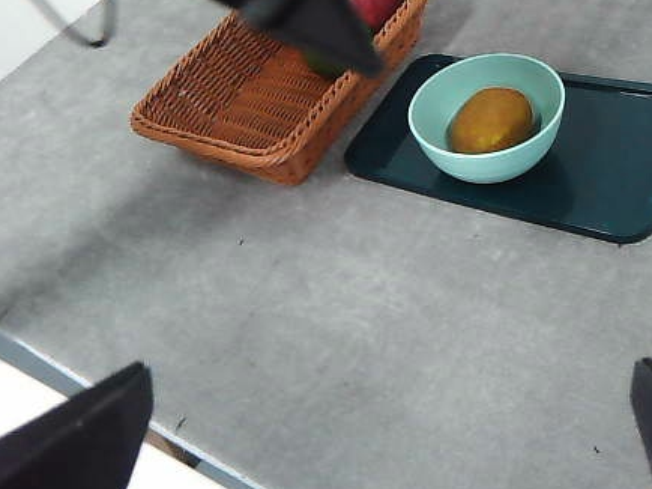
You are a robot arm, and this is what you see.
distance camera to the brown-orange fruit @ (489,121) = 51 centimetres
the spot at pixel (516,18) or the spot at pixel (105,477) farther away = the spot at pixel (516,18)
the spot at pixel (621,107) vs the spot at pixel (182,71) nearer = the spot at pixel (621,107)
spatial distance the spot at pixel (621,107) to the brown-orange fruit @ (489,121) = 12 centimetres
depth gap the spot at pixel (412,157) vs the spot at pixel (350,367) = 11 centimetres
